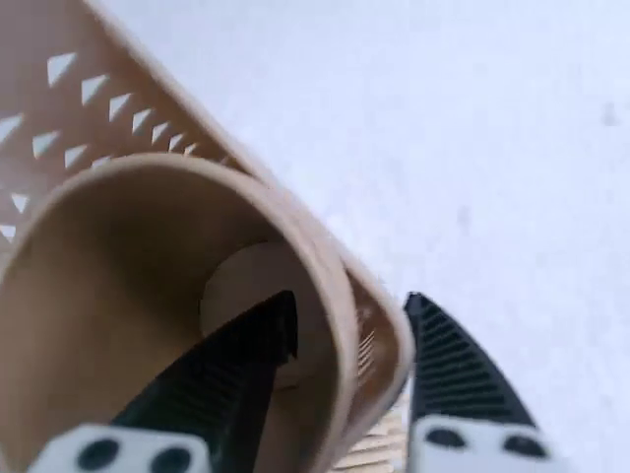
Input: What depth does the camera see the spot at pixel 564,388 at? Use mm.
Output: Somewhere near 227 mm.
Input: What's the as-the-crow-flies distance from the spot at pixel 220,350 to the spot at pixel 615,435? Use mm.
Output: About 218 mm apart.
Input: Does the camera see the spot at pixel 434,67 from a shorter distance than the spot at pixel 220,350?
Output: no
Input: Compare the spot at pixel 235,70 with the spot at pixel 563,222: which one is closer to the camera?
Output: The spot at pixel 563,222 sits closer.
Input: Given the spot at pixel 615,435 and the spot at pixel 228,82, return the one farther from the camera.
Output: The spot at pixel 228,82 is further away.
